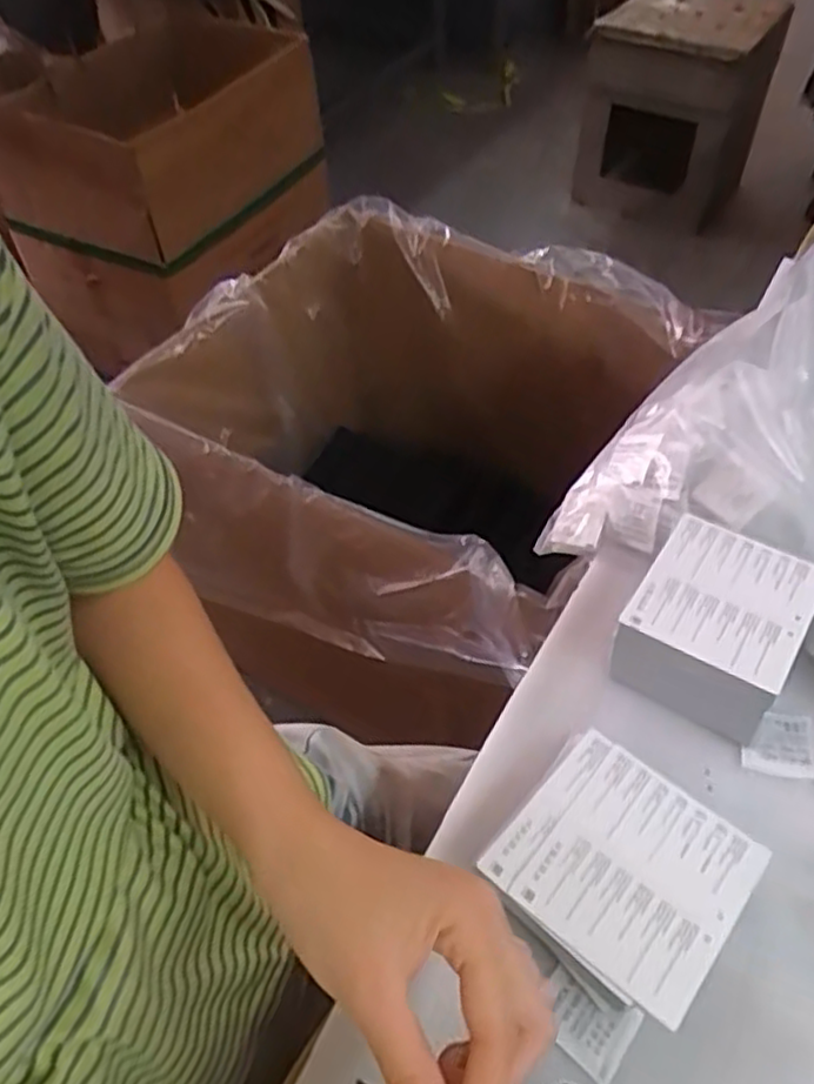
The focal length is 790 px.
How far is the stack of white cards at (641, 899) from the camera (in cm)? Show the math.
Endpoints: (522, 808), (723, 947)
True size ≈ 12.4 cm
Apparent size = √((723 − 522)² + (947 − 808)²) = 244 px
Depth = focal length × true size ÷ apparent size = 790 × 12.4 ÷ 244 = 40.1 cm
